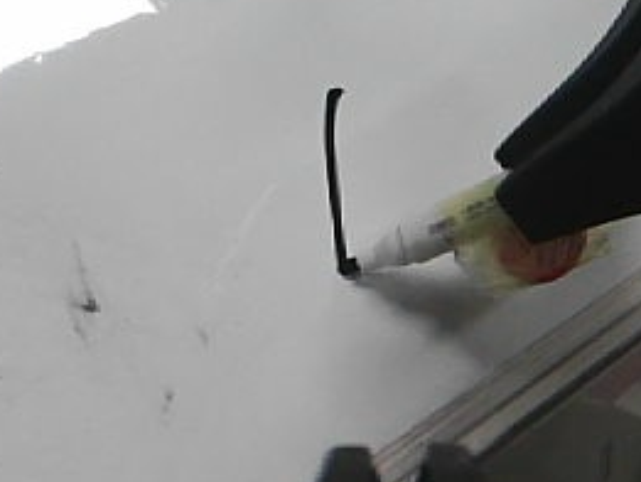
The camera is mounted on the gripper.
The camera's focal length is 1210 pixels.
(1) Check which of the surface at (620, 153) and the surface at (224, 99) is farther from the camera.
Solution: The surface at (224, 99)
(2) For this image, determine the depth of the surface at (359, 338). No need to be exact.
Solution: 37 centimeters
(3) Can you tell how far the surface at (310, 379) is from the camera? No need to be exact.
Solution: 36 centimeters
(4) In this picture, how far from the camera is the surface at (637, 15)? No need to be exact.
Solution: 33 centimeters
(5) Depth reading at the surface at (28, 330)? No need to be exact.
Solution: 34 centimeters
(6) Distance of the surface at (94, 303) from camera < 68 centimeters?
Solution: Yes
